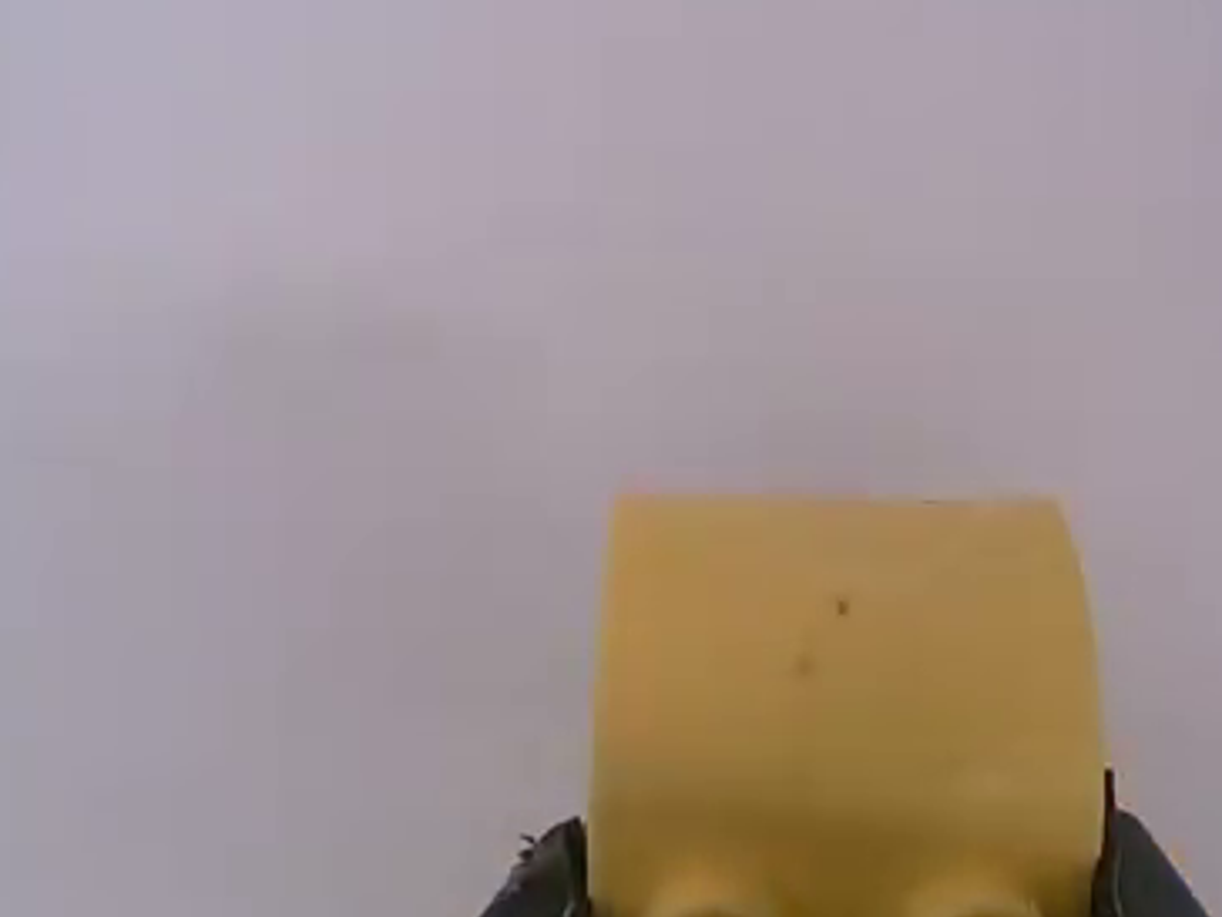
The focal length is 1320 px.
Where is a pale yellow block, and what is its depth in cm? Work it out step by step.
Position in the image: (847, 780)
Endpoints: (592, 858), (1096, 858)
Size in the image = 1096 − 592 = 504 px
Actual size ≈ 3.1 cm
Distance = focal length × actual size / size in the image = 1320 × 3.1 / 504 = 8.1 cm
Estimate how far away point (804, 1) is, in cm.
17.8
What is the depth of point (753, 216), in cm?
17.7
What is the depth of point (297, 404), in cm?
17.9
